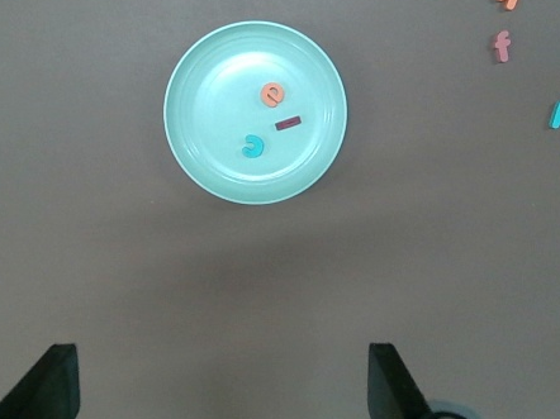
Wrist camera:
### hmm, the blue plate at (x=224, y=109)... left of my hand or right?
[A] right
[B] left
[B] left

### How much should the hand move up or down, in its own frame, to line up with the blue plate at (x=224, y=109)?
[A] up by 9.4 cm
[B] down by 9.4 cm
[A] up by 9.4 cm

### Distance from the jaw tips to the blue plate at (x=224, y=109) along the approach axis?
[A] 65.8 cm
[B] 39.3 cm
[B] 39.3 cm

